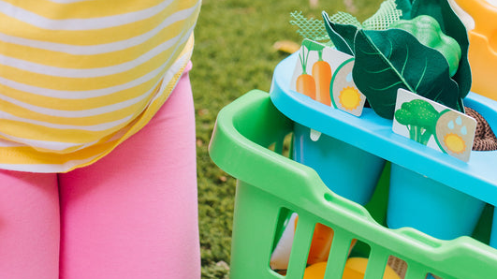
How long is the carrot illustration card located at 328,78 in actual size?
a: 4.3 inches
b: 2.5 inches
b: 2.5 inches

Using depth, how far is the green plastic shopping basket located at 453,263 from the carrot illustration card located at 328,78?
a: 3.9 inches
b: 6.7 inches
b: 6.7 inches

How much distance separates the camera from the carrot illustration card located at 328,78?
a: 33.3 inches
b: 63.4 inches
a: 33.3 inches

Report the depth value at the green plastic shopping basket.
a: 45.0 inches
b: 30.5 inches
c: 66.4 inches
b: 30.5 inches

